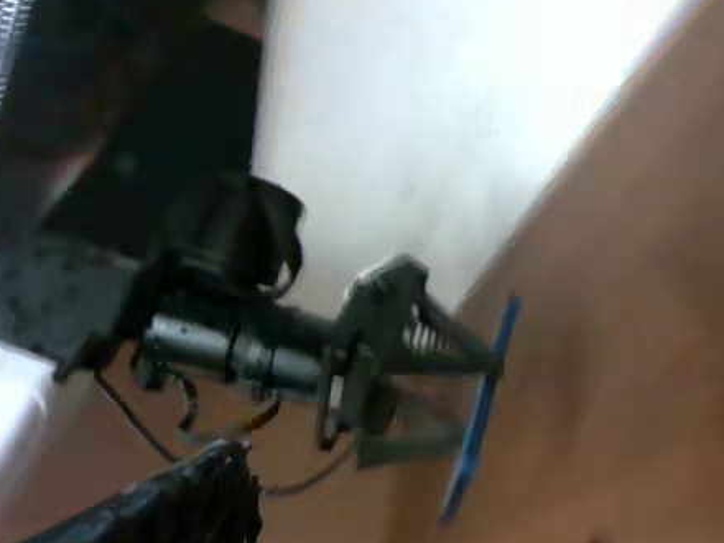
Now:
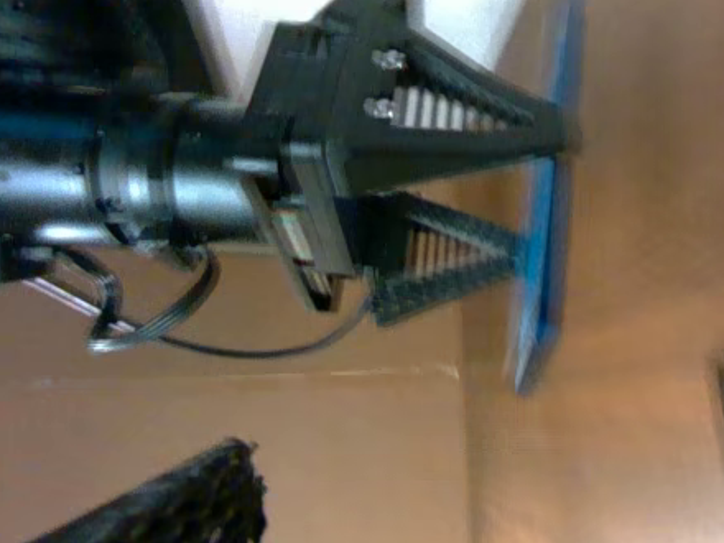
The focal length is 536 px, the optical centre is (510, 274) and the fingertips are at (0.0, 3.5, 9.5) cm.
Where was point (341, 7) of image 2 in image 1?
[390, 278]
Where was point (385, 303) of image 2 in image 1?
[367, 451]
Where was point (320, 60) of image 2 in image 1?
[378, 303]
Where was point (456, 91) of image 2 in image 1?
[442, 331]
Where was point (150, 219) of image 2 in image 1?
[253, 369]
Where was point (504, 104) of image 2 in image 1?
[466, 343]
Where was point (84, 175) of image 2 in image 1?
[228, 338]
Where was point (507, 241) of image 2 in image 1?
[452, 426]
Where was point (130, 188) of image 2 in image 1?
[250, 350]
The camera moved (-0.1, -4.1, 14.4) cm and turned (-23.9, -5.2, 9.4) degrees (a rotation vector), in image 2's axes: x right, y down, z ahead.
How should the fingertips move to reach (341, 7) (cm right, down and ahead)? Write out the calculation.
Same point in image 1: (390, 278)
Lens distortion: small
Without the rotation = (390, 278) rotated by (23.9, 5.2, -9.4) degrees = (416, 62)
Parallax in x = 416 - 341 = 75 px
Pixels from centre = 416 - 510 = -94 px
Depth = (focal length * move right - pixels from centre * move ahead) / parallax = (536 * (-0.1) - (-94) * 14.4) / 75 = (-53.6 - (-1353.6)) / 75 = 1300 / 75 = 17.3 cm
Right of the camera = (x - centre x) * depth / focal length = (341 - 510) * 17.3 / 536 = -5.5 cm
Down from the camera = (y - centre y) * depth / focal length = (7 - 274) * 17.3 / 536 = -8.6 cm
From the fingertips = (right, down, depth) - fingertips = (-5.5, -8.6, 17.3) - (0.0, 3.5, 9.5) = (-5.5, -12.1, 7.8) cm
Between the fingers? no
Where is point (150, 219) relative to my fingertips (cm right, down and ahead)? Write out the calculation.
Same point in image 1: (253, 369)
Lens distortion: small
Without the rotation = (253, 369) rotated by (23.9, 5.2, -9.4) degrees = (311, 179)
Parallax in x = 311 - 150 = 161 px
Pixels from centre = 311 - 510 = -199 px
Depth = (focal length * move right - pixels from centre * move ahead) / parallax = (536 * (-0.1) - (-199) * 14.4) / 161 = (-53.6 - (-2865.6)) / 161 = 2812 / 161 = 17.5 cm
Right of the camera = (x - centre x) * depth / focal length = (150 - 510) * 17.5 / 536 = -11.8 cm
Down from the camera = (y - centre y) * depth / focal length = (219 - 274) * 17.5 / 536 = -1.8 cm
From the fingertips = (right, down, depth) - fingertips = (-11.8, -1.8, 17.5) - (0.0, 3.5, 9.5) = (-11.8, -5.3, 8.0) cm
Between the fingers? no
